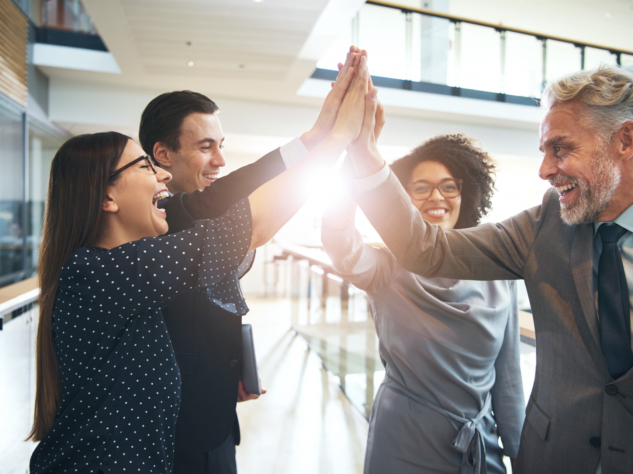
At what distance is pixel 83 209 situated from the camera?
3.18 ft

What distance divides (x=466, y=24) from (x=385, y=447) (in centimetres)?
841

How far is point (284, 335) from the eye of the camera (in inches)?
244

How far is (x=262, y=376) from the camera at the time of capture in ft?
14.7

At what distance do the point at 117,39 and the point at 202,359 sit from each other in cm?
514

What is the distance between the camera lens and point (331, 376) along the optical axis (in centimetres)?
444

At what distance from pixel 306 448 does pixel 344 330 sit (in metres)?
1.30

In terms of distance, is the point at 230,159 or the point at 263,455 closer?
the point at 263,455

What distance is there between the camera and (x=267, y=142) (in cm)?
815

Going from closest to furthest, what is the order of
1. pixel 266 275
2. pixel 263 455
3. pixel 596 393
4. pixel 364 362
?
1. pixel 596 393
2. pixel 263 455
3. pixel 364 362
4. pixel 266 275

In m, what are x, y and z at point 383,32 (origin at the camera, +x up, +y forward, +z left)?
(3.59, 7.48, -1.17)

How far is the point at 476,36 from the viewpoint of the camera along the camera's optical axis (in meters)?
7.97

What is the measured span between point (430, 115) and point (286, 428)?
6368 mm

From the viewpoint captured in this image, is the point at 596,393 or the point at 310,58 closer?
the point at 596,393

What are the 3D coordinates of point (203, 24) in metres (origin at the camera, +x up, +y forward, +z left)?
(2.35, 4.73, 1.25)

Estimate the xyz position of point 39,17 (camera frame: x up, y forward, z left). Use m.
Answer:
(3.08, 5.99, 3.87)

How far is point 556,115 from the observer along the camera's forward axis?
45.0 inches

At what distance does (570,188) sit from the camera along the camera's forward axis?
112cm

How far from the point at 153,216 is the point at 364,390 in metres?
3.03

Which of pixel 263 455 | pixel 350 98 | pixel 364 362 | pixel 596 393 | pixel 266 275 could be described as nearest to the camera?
pixel 596 393

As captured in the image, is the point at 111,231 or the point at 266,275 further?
the point at 266,275

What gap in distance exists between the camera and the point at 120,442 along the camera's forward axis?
0.86 meters

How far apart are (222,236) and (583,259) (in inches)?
35.1
